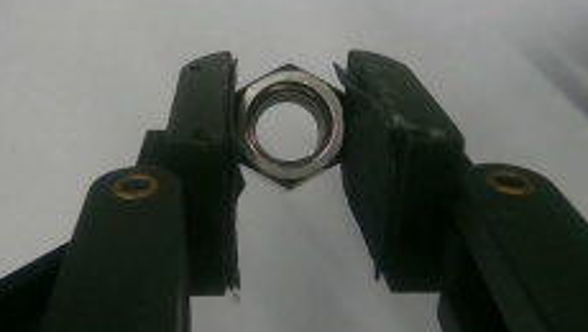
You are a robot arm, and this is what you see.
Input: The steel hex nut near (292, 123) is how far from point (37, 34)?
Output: I get 10.6 cm.
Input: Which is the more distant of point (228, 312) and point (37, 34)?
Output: It's point (37, 34).
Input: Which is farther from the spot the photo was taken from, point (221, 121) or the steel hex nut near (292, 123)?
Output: I think the steel hex nut near (292, 123).
